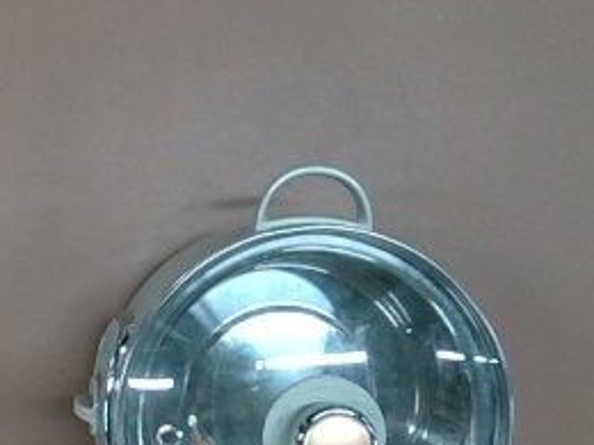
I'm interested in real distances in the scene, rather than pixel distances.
distance the spot at pixel (448, 259) to the spot at pixel (55, 407)	31 cm.
line length the spot at pixel (540, 343) to the spot at pixel (158, 304)	32 cm.
the spot at pixel (158, 304) vs the spot at pixel (55, 407) farther	The spot at pixel (55, 407).
closer one (the spot at pixel (396, 270), the spot at pixel (540, 343))	The spot at pixel (396, 270).
z offset the spot at pixel (448, 259) from the spot at pixel (352, 389)	19 cm.
measured depth of the spot at pixel (46, 309)	63 cm.
